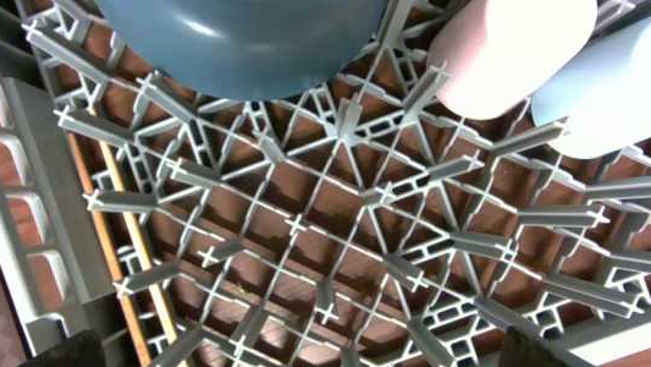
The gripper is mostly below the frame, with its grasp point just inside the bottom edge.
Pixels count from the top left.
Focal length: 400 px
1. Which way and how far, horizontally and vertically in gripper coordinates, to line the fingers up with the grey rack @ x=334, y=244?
Shift 21 mm right and 79 mm down.
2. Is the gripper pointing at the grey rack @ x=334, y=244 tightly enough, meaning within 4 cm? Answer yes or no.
no
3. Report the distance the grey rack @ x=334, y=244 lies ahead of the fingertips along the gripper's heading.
That'd be 206 mm.
